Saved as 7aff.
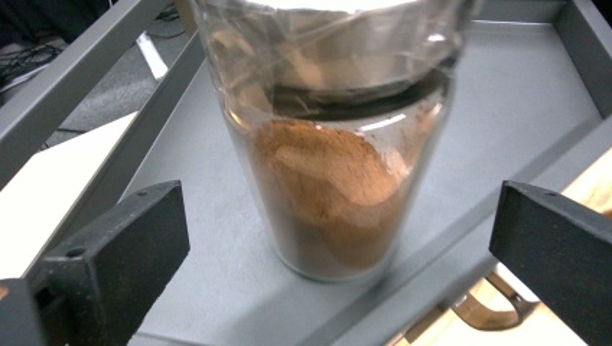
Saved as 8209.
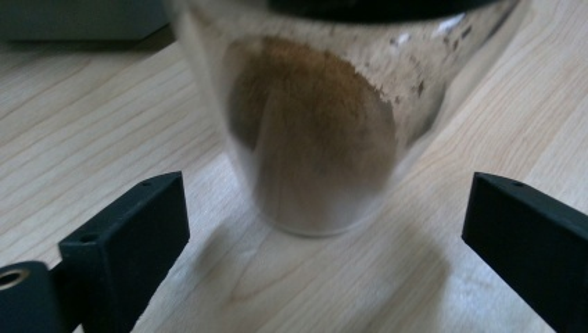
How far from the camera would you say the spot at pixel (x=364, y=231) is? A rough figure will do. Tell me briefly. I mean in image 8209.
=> Maybe 9 cm.
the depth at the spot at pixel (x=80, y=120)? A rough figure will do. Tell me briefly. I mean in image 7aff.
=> It's roughly 129 cm from the lens.
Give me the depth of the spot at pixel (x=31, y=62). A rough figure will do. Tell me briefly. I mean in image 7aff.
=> 155 cm or so.
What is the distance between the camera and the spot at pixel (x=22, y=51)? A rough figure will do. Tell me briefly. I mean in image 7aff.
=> Around 160 cm.
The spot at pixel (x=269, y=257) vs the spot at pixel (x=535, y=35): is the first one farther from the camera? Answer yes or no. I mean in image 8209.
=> no
